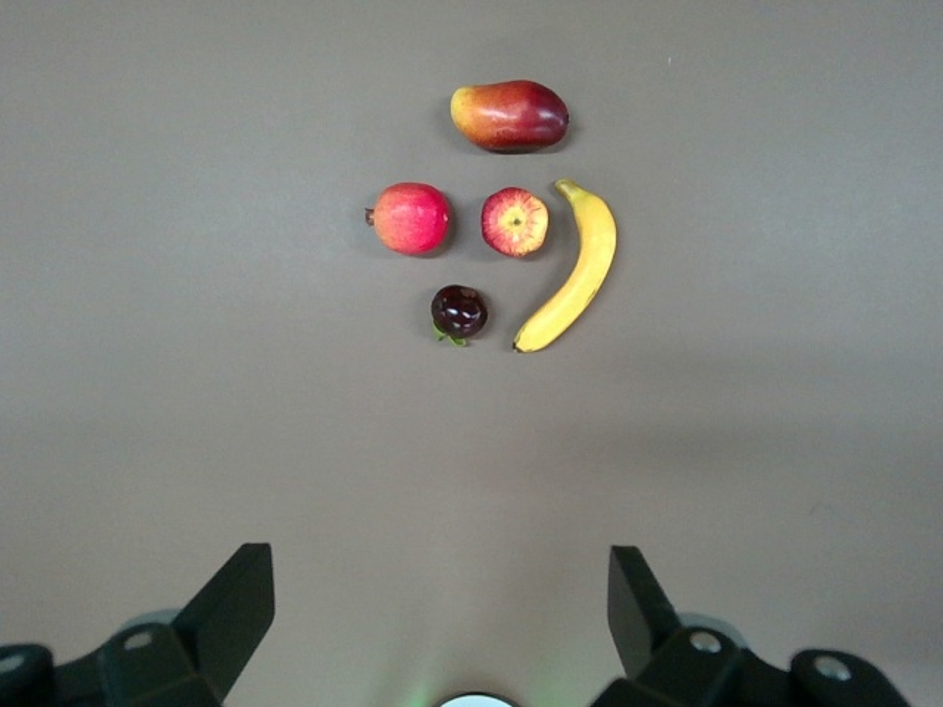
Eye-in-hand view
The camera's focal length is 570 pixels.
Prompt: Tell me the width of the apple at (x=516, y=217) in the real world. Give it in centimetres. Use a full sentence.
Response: In reality, the apple at (x=516, y=217) is 6.6 cm wide.

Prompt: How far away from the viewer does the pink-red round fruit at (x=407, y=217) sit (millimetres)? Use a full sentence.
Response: Looking through the camera, the pink-red round fruit at (x=407, y=217) is about 576 mm away.

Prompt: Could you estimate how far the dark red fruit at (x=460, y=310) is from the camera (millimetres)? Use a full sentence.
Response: The distance between the lens and the dark red fruit at (x=460, y=310) is 604 mm.

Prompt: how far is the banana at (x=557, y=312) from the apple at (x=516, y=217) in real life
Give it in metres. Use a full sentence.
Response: The distance of the apple at (x=516, y=217) from the banana at (x=557, y=312) is about 0.111 m.

